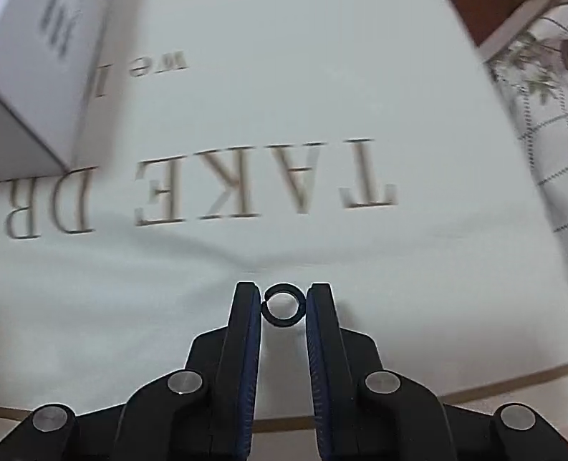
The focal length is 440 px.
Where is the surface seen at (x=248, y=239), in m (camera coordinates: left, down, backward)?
(0.012, 0.003, -0.158)

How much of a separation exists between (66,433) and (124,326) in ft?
0.28

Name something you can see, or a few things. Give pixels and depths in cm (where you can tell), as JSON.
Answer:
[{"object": "small dark ring", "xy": [282, 304]}, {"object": "cloth", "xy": [286, 142], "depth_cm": 16.9}]

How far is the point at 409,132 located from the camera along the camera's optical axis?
0.17m

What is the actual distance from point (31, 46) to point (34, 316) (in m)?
0.10

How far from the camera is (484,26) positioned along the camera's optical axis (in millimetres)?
741

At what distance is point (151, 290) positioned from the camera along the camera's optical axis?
153mm

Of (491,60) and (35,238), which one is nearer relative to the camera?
(35,238)

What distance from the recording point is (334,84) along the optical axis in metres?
0.18

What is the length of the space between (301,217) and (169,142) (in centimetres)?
6.1

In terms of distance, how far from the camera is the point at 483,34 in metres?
0.73

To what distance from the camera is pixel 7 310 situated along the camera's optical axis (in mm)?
152

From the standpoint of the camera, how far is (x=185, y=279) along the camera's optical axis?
0.15 metres

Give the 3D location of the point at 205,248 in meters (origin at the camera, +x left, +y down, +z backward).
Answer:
(0.028, 0.006, -0.157)

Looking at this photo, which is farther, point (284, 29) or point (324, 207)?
point (284, 29)

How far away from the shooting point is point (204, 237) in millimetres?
158

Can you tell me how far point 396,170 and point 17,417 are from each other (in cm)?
17.8

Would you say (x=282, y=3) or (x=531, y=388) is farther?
(x=282, y=3)
